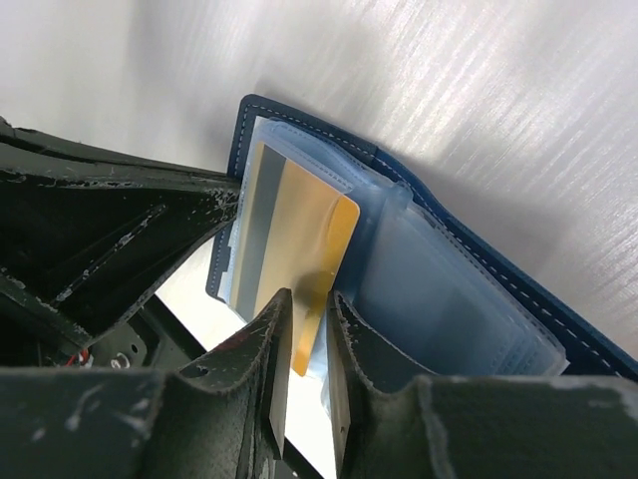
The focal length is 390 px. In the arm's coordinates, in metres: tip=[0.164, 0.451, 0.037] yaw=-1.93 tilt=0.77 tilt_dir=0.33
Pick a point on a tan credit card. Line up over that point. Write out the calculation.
Tan credit card: pixel (306, 222)
Where the gripper would land: (309, 295)
Gap right in the image ≈ 0.001 m
Gap up in the image ≈ 0.030 m
Image right, in the arm's axes = (cos(yaw), sin(yaw)) = (cos(-1.93), sin(-1.93)) = (-0.352, -0.936)
Image up, in the arm's axes = (-sin(yaw), cos(yaw)) = (0.936, -0.352)
Move = gap right * image right + gap up * image up = 0.001 * (-0.352, -0.936) + 0.030 * (0.936, -0.352) = (0.028, -0.011) m
New position = tip + move = (0.164, 0.451) + (0.028, -0.011) = (0.192, 0.440) m
Length of the move = sqrt(0.028^2 + (-0.011)^2) = 0.030 m
Already lined up (within 0.02 m)? 0.030 >= 0.02, so no
